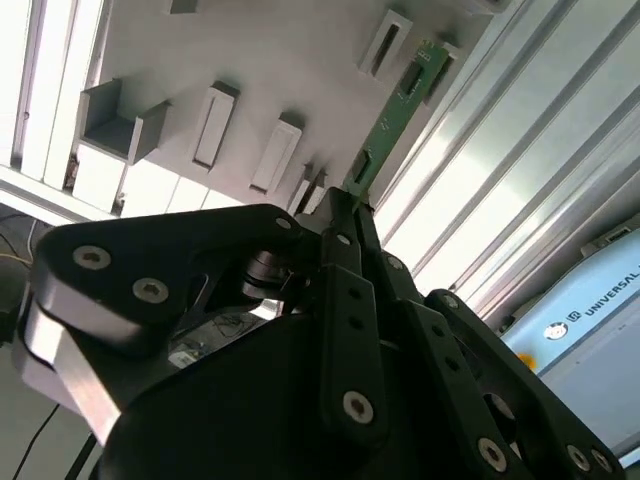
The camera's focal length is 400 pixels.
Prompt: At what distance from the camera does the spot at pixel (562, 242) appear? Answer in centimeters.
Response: ~31.2 cm

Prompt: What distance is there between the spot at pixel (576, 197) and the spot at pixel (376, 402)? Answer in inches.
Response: ~11.6 in

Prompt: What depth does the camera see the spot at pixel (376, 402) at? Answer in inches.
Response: ~2.6 in

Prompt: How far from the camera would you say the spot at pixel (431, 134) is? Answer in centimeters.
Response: ~27.3 cm

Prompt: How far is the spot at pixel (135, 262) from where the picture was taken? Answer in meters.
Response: ~0.077 m

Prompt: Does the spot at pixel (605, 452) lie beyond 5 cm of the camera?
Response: Yes

